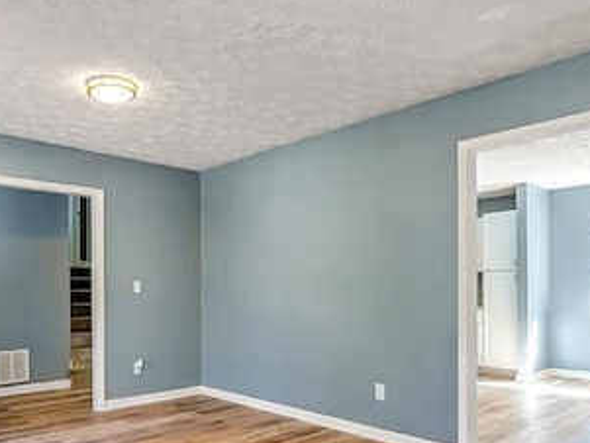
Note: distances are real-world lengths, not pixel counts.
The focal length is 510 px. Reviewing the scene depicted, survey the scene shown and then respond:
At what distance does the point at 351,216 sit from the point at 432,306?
105cm

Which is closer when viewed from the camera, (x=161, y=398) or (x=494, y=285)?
(x=161, y=398)

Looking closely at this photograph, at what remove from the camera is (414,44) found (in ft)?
9.86

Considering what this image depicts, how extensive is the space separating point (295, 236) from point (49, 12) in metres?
2.83

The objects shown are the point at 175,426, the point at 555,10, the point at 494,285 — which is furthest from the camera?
the point at 494,285

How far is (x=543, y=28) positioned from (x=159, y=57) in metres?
2.07

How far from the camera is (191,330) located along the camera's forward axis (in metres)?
5.54

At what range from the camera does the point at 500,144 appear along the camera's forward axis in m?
3.59

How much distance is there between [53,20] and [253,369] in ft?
11.7

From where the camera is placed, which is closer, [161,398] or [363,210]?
[363,210]

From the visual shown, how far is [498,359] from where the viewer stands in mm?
7085

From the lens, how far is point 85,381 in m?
6.23

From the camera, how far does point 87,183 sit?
4892 millimetres

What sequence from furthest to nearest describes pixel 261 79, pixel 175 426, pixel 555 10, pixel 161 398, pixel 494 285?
pixel 494 285 > pixel 161 398 > pixel 175 426 > pixel 261 79 > pixel 555 10

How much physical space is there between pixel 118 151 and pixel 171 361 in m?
2.25

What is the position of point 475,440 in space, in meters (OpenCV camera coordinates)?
(1.25, 1.55, 3.46)

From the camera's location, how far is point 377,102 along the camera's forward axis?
3961mm

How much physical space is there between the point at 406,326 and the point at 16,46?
3144 millimetres

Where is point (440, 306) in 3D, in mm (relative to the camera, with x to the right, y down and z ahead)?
(1033, 647, 3710)

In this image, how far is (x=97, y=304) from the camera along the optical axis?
4.82m

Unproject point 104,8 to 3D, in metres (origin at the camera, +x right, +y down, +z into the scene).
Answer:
(-0.92, -0.98, 2.51)

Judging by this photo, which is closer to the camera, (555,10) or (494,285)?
(555,10)

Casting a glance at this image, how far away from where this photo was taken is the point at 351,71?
335 centimetres
